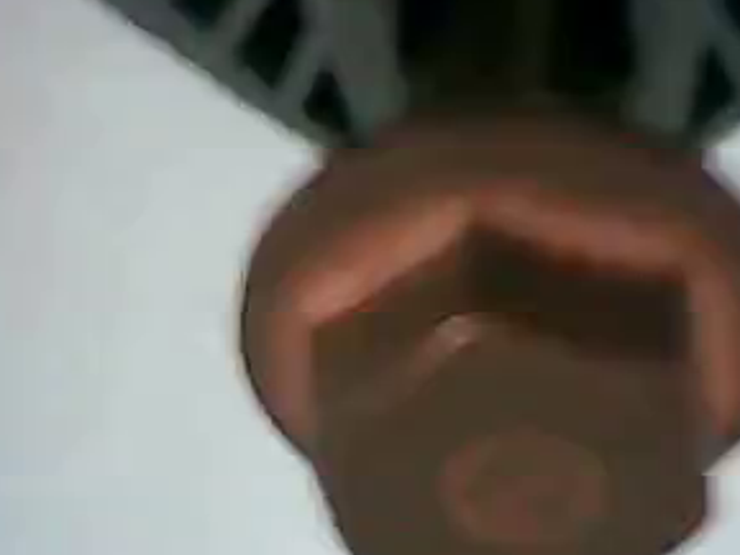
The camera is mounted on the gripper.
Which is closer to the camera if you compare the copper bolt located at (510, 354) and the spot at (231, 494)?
The copper bolt located at (510, 354).
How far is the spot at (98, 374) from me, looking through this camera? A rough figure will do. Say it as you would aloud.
Two hundred eighty-four millimetres.
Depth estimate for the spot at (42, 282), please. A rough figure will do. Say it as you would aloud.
Two hundred eighty-one millimetres.
